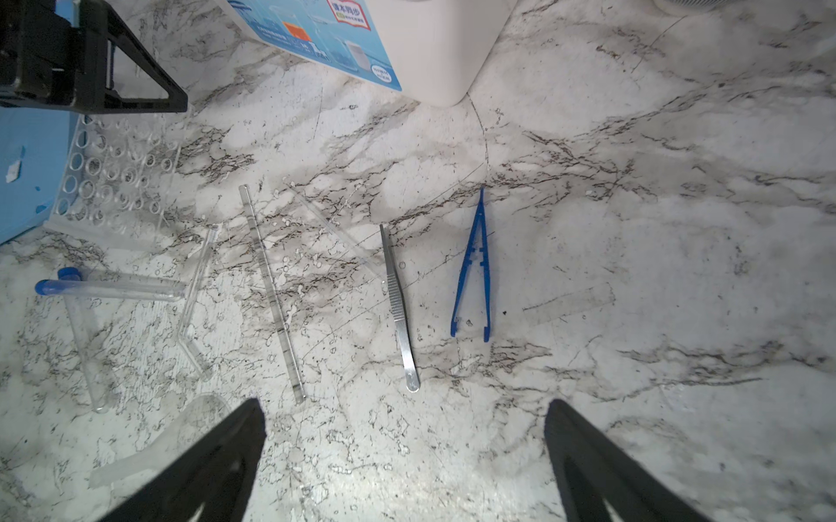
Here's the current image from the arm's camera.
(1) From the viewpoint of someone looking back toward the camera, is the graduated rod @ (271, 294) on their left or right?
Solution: right
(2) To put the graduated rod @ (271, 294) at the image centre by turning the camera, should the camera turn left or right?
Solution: left
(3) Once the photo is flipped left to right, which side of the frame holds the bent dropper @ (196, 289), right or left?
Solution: right
